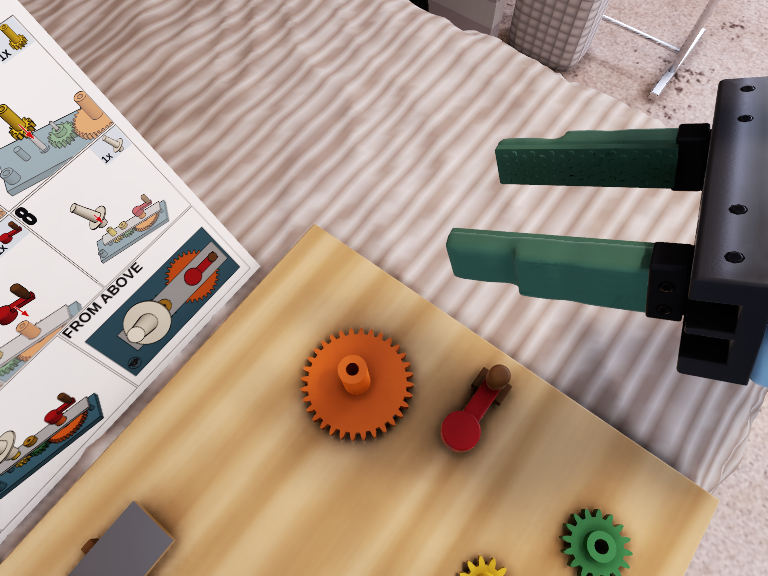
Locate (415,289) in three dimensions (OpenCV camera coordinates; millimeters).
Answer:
(31, 1, 505)

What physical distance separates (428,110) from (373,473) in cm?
40.2

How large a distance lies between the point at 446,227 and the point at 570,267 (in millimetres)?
364

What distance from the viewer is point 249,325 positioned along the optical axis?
1.608 ft

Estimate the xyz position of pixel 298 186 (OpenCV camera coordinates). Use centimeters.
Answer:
(-9.3, -11.0, 55.3)

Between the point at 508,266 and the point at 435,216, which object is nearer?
the point at 508,266

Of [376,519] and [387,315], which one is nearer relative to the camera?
[376,519]

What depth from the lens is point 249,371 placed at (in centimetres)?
47.2

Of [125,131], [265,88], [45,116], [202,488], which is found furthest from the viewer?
[265,88]

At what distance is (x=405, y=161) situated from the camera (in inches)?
22.37

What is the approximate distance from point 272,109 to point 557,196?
13.50 inches

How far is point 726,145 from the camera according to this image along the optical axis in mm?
172

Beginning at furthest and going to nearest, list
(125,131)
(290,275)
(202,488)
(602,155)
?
(290,275) → (202,488) → (125,131) → (602,155)

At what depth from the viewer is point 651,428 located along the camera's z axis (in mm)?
453

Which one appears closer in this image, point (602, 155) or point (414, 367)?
point (602, 155)

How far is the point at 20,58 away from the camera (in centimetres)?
34.7

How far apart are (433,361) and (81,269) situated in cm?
30.6

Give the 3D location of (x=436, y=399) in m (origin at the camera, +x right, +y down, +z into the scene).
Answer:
(0.047, 0.100, 0.456)

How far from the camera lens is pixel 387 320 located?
0.487m

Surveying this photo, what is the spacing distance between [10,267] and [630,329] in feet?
1.737

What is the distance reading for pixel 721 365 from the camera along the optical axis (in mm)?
159

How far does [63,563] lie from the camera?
1.362ft

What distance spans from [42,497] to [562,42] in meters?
1.739
